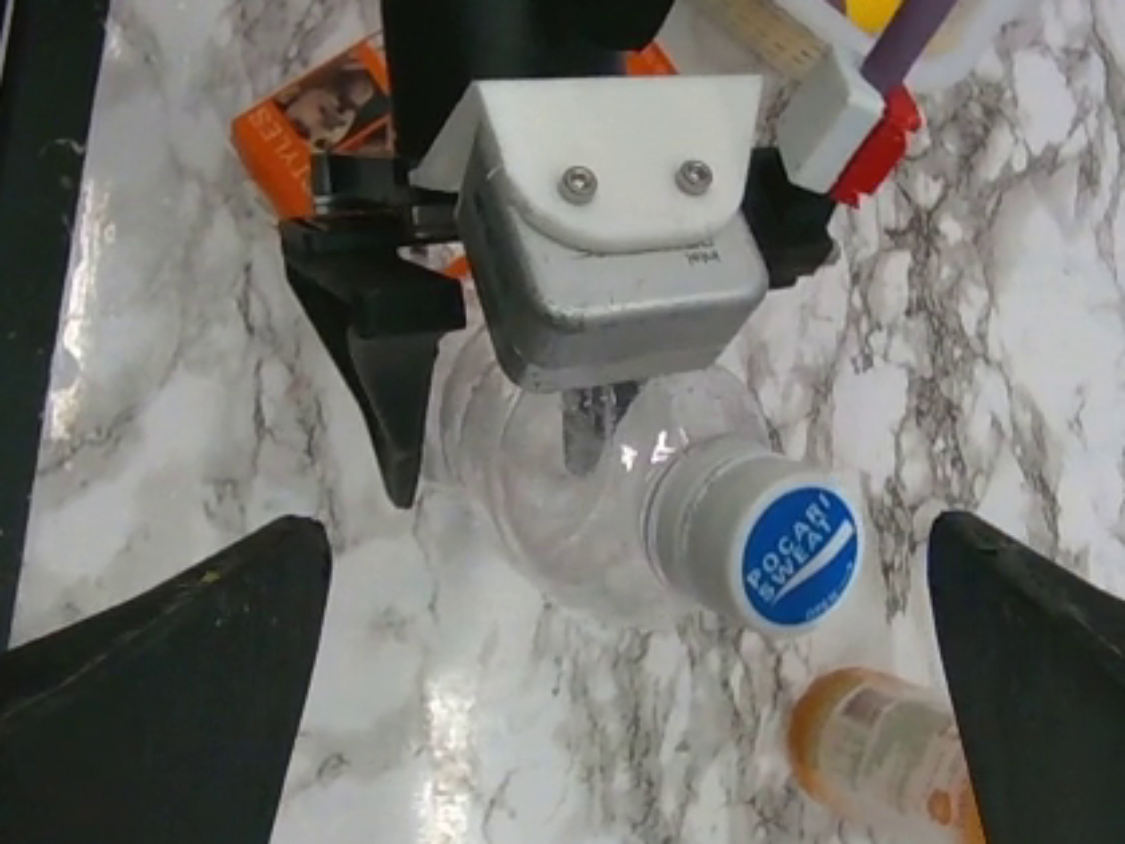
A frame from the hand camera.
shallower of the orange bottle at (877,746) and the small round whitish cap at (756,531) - The small round whitish cap
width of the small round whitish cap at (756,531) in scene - 38 millimetres
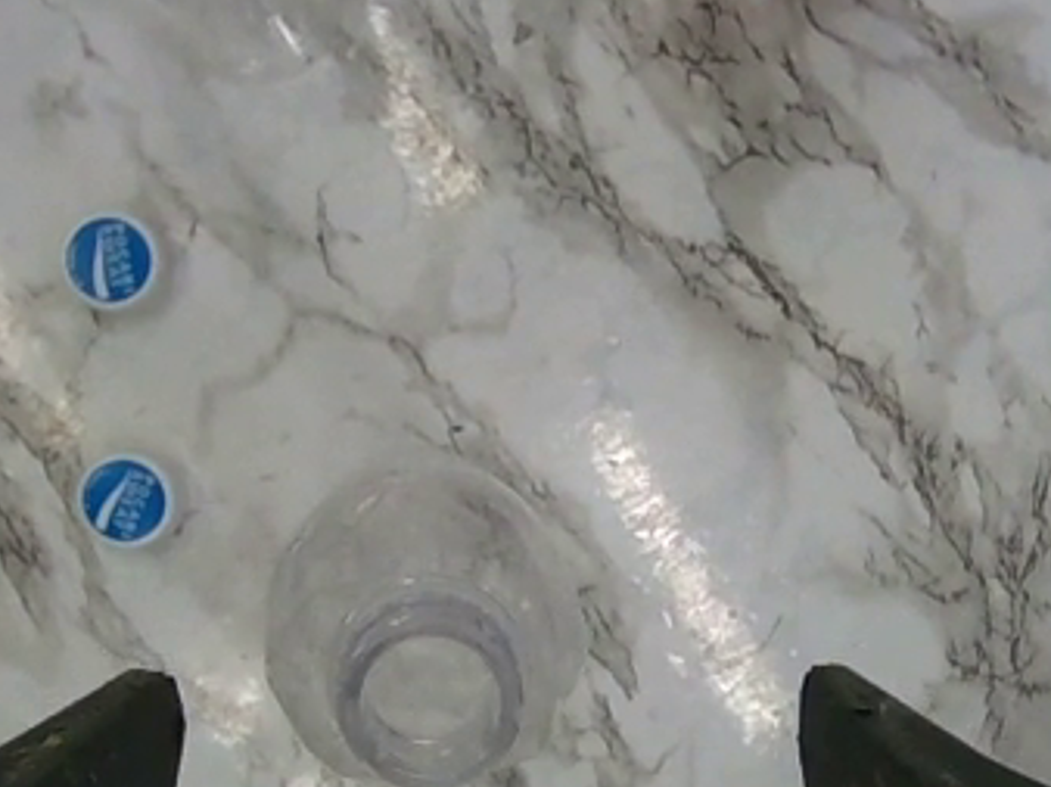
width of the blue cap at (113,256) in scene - 26 millimetres
